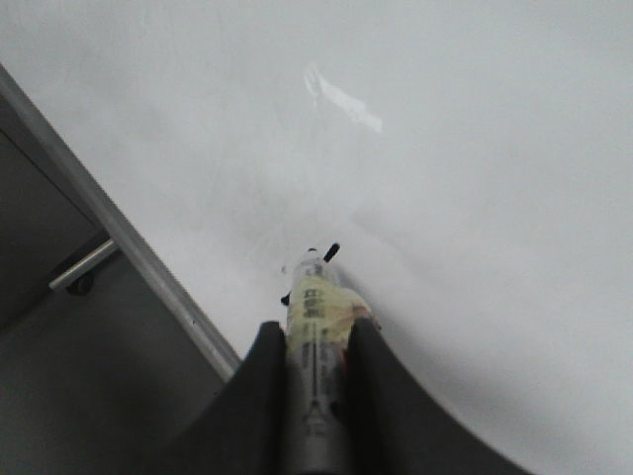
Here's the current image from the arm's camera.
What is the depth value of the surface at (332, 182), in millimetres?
Estimated at 240 millimetres.
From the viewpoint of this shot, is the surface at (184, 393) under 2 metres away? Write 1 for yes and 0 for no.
1
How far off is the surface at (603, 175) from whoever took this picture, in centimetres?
Around 17.1 centimetres.
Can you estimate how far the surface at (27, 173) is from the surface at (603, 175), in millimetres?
Approximately 1103 millimetres.
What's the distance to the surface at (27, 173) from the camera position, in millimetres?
Looks like 1012 millimetres.
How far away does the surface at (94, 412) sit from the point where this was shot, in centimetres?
Estimated at 116.8 centimetres.
